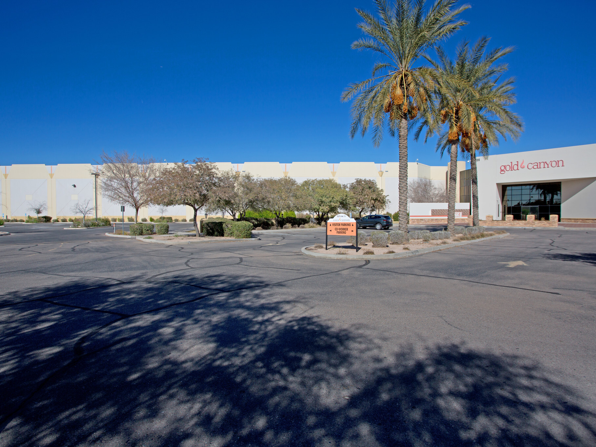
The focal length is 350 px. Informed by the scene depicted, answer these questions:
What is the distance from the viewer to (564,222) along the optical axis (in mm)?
44611

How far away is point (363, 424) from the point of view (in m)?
3.08

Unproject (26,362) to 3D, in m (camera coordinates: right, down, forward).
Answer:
(-3.37, 1.72, 4.23)

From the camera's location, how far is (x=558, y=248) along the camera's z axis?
17667 millimetres

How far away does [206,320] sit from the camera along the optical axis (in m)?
5.86

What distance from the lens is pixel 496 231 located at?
27521 mm

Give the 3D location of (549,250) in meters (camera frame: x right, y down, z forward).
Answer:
(11.92, 1.28, 16.90)

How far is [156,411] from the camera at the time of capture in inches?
126

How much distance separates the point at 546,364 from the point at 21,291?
33.3 feet

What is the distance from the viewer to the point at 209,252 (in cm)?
1606

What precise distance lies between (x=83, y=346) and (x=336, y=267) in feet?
26.1

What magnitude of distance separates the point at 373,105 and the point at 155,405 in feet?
59.2

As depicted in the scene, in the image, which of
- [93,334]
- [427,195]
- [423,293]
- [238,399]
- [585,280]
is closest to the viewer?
[238,399]

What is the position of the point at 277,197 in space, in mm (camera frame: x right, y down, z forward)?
(-2088, -2638, 35549)

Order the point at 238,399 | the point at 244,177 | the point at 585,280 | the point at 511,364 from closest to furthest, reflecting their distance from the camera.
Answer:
the point at 238,399 → the point at 511,364 → the point at 585,280 → the point at 244,177

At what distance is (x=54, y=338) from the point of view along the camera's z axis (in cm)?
501

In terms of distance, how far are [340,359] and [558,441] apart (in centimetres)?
218

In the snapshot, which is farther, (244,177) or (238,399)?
(244,177)

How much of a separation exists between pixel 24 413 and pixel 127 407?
0.91 meters

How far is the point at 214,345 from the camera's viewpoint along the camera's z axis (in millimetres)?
4797

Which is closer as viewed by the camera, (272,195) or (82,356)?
(82,356)

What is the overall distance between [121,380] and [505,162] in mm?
53876

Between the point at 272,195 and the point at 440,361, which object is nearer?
the point at 440,361
